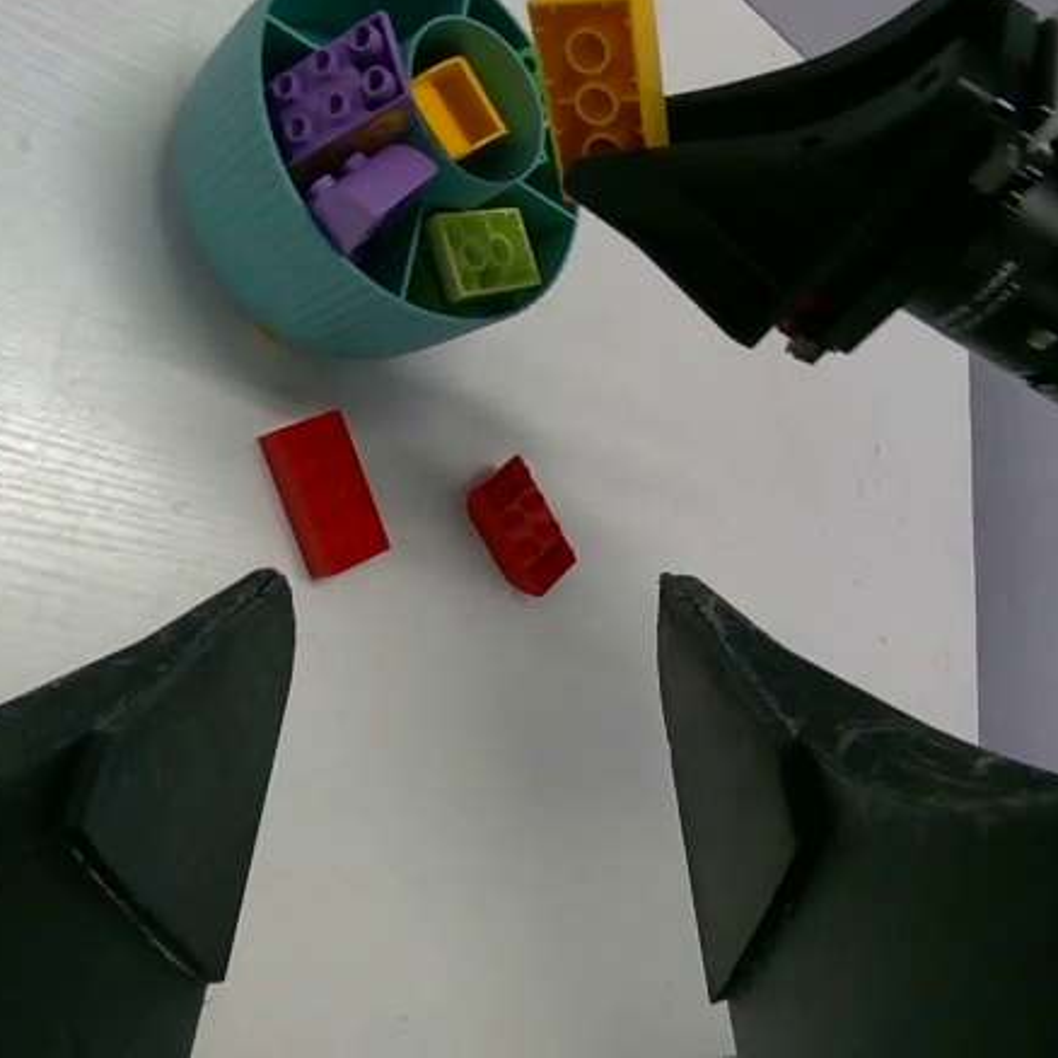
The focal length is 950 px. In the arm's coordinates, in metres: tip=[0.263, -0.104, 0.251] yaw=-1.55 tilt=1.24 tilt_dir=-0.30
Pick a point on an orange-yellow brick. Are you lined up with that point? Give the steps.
Orange-yellow brick: at (590, 20)
Where the gripper would land if lowered vertically: (17, 653)
Offset right in the picture: about 0.076 m
Offset up in the picture: about 0.171 m
Picture right, in the arm's axes = (cos(yaw), sin(yaw)) = (cos(-1.55), sin(-1.55)) = (0.021, -1.000)
Picture up, in the arm's axes = (-sin(yaw), cos(yaw)) = (1.000, 0.021)
Move = offset right * picture right + offset up * picture up = 0.076 * (0.021, -1.000) + 0.171 * (1.000, 0.021) = (0.173, -0.072) m
Target = tip + move = (0.263, -0.104) + (0.173, -0.072) = (0.436, -0.176) m
Length of the move = sqrt(0.173^2 + (-0.072)^2) = 0.187 m
Lined up (within 0.02 m)? 0.187 >= 0.02, so no
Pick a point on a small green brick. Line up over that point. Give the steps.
Small green brick: at (484, 259)
Where the gripper would land if lowered vertically: (17, 653)
Offset right in the picture: about 0.120 m
Offset up in the picture: about 0.149 m
Picture right, in the arm's axes = (cos(yaw), sin(yaw)) = (cos(-1.55), sin(-1.55)) = (0.021, -1.000)
Picture up, in the arm's axes = (-sin(yaw), cos(yaw)) = (1.000, 0.021)
Move = offset right * picture right + offset up * picture up = 0.120 * (0.021, -1.000) + 0.149 * (1.000, 0.021) = (0.152, -0.117) m
Target = tip + move = (0.263, -0.104) + (0.152, -0.117) = (0.415, -0.221) m
Length of the move = sqrt(0.152^2 + (-0.117)^2) = 0.192 m
Lined up before the move (within 0.02 m)? 0.192 >= 0.02, so no
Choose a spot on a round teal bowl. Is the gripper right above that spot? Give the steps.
Round teal bowl: at (370, 307)
Where the gripper would land if lowered vertically: (17, 653)
Offset right in the picture: about 0.081 m
Offset up in the picture: about 0.121 m
Picture right, in the arm's axes = (cos(yaw), sin(yaw)) = (cos(-1.55), sin(-1.55)) = (0.021, -1.000)
Picture up, in the arm's axes = (-sin(yaw), cos(yaw)) = (1.000, 0.021)
Move = offset right * picture right + offset up * picture up = 0.081 * (0.021, -1.000) + 0.121 * (1.000, 0.021) = (0.123, -0.078) m
Target = tip + move = (0.263, -0.104) + (0.123, -0.078) = (0.386, -0.182) m
Length of the move = sqrt(0.123^2 + (-0.078)^2) = 0.146 m
Lined up (within 0.02 m)? 0.146 >= 0.02, so no
